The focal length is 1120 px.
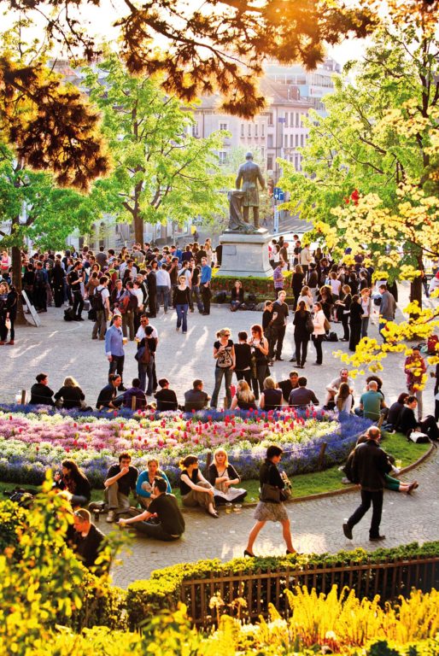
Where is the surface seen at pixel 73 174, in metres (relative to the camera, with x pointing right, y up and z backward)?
(-2.05, 2.16, -15.83)

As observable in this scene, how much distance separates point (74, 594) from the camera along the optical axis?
622cm

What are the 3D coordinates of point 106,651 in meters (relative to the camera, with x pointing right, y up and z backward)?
(-0.72, -2.05, -7.12)

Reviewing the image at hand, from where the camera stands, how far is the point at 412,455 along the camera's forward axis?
17.1m

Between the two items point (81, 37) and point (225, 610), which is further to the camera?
point (81, 37)

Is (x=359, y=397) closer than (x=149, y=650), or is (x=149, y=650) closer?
(x=149, y=650)

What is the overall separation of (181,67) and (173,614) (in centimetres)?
997

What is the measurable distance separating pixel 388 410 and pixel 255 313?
15.2m

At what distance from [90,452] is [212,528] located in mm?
2841

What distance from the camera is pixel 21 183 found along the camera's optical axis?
107 ft

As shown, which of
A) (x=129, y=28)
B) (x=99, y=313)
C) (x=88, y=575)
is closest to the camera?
(x=88, y=575)

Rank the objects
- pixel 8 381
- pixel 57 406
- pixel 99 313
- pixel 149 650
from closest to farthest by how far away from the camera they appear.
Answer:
pixel 149 650 → pixel 57 406 → pixel 8 381 → pixel 99 313

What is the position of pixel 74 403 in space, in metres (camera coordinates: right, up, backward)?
(-2.43, -1.27, -18.83)

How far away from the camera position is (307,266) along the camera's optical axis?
37.5m

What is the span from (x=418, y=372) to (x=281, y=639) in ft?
14.8

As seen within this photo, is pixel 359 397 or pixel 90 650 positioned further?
pixel 359 397

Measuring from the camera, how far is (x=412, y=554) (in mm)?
11500

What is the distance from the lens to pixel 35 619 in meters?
6.09

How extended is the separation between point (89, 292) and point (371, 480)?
1814cm

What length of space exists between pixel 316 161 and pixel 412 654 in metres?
31.0

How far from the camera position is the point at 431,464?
17.0m

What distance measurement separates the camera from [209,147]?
2034 inches

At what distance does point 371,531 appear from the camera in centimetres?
1363
